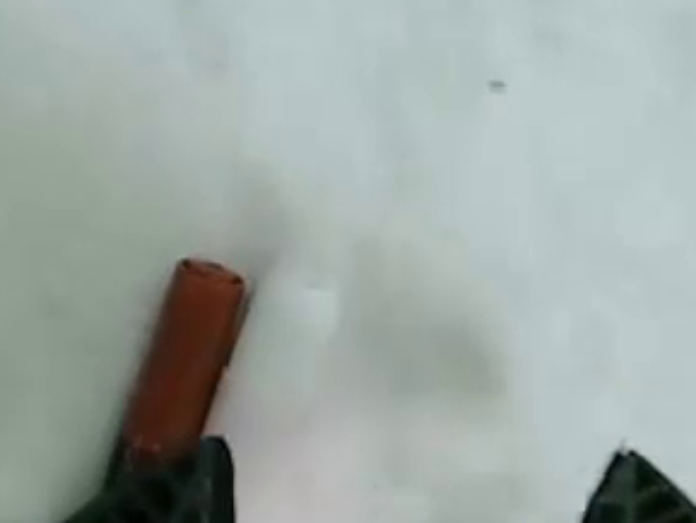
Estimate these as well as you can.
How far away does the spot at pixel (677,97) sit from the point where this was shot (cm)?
about 15.5 cm
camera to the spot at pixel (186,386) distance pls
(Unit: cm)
about 15.6 cm
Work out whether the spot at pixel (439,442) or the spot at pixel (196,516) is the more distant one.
the spot at pixel (439,442)
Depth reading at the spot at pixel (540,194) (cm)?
about 15.7 cm
